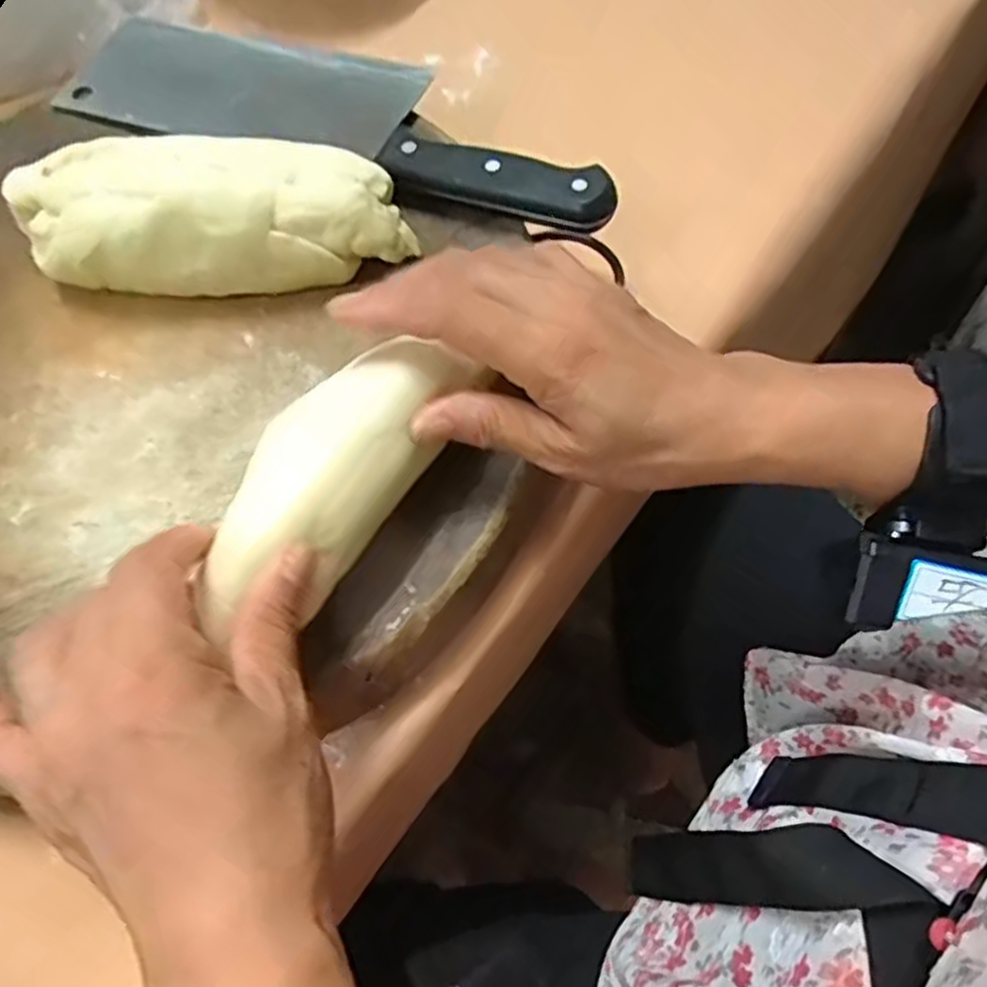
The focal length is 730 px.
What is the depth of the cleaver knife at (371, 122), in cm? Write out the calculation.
Edge pixels: (94, 55), (613, 179)
Real span across the view ≈ 26.0 cm
Apparent span = √((613 - 94)² + (179 - 55)²) = 534 px
Depth = focal length × real span / apparent span = 730 × 26.0 / 534 = 35.5 cm
